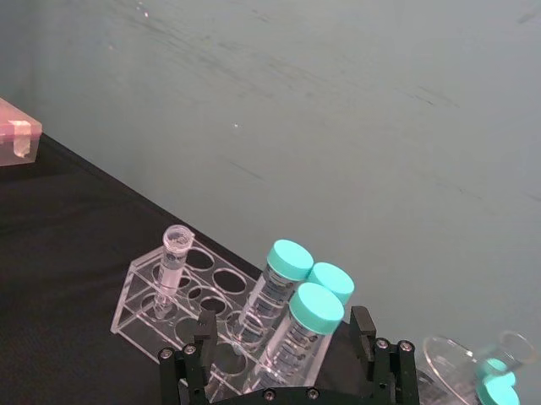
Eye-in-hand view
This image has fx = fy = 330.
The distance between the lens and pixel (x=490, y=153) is 59.9 centimetres.
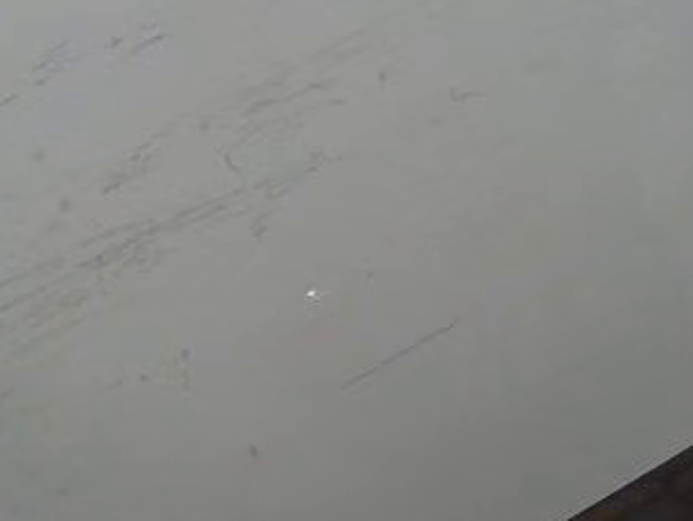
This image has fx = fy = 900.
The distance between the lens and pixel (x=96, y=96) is 66.5 centimetres.
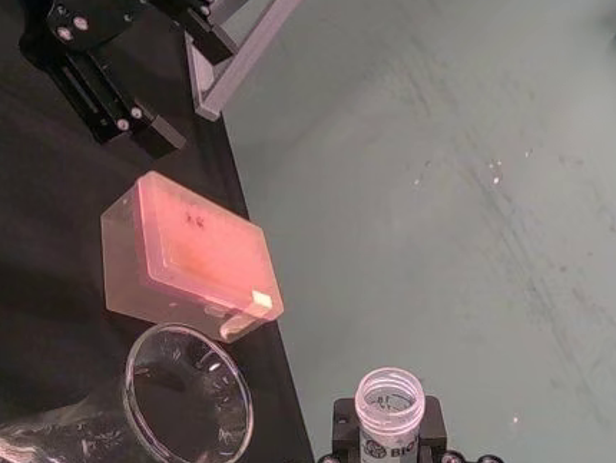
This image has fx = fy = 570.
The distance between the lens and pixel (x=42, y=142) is 39.8 centimetres.
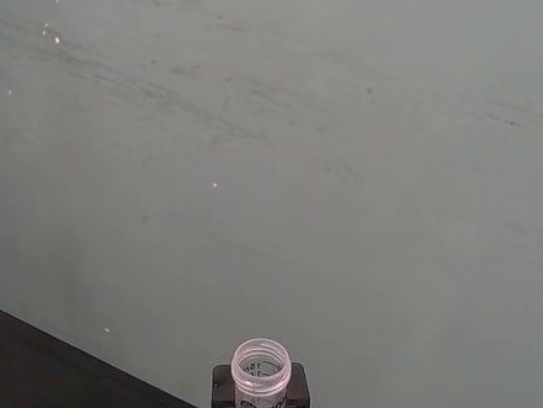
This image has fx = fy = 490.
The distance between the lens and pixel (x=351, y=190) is 68.6 centimetres.
